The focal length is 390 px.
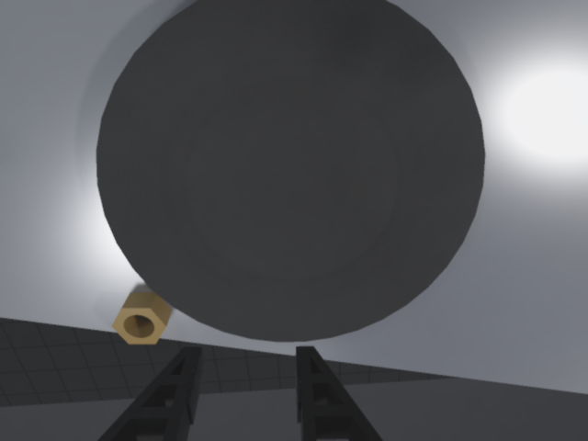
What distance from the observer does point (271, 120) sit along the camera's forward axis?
0.720 ft

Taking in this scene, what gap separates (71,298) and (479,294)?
0.293 metres

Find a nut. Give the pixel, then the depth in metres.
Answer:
(139, 326), 0.280 metres

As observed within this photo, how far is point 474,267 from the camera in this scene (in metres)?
0.276

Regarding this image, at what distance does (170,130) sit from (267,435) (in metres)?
1.887

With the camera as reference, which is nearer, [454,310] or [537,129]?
[537,129]

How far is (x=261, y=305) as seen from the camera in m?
0.271

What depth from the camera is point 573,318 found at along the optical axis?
0.302 metres

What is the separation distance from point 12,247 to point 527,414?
2.171 meters

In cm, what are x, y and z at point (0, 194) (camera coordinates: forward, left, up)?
(23.7, 17.8, 1.6)

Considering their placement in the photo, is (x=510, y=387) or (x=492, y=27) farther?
(x=510, y=387)

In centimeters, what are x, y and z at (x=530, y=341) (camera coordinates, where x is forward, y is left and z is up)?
(31.1, -18.9, -9.6)

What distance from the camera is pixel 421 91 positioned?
0.208m

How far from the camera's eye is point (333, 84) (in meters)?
0.211

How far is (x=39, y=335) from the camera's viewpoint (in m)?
0.290

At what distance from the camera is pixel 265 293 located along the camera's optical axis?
0.269 m

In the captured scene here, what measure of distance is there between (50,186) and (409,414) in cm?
189.0

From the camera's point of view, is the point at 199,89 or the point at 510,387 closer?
the point at 199,89

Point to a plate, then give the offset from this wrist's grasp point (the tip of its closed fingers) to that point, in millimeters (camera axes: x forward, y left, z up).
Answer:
(290,163), offset (110, -12, 76)
